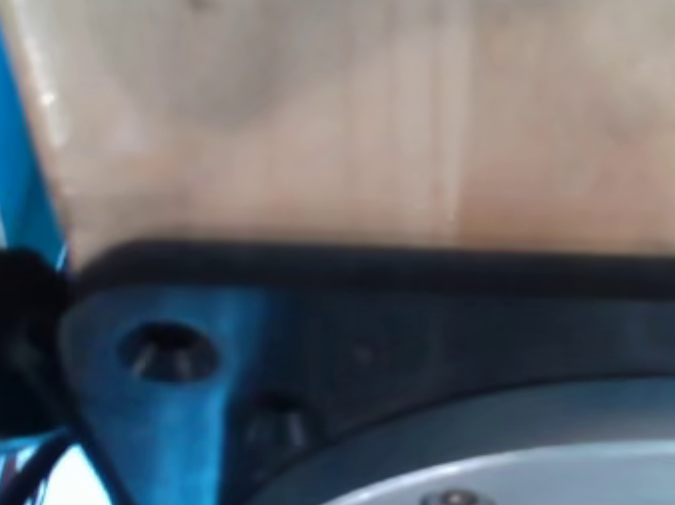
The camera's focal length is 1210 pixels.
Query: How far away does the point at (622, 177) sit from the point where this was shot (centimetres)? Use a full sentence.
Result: The point at (622, 177) is at a depth of 12.2 cm.
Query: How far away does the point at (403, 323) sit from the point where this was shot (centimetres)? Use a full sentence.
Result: The point at (403, 323) is at a depth of 13.1 cm.
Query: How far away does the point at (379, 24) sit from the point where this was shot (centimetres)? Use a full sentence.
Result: The point at (379, 24) is at a depth of 10.9 cm.
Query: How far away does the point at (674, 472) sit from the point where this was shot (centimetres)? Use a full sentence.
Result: The point at (674, 472) is at a depth of 13.3 cm.
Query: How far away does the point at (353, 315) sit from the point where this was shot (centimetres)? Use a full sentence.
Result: The point at (353, 315) is at a depth of 13.1 cm.
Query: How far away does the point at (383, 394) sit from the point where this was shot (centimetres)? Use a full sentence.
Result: The point at (383, 394) is at a depth of 14.0 cm.
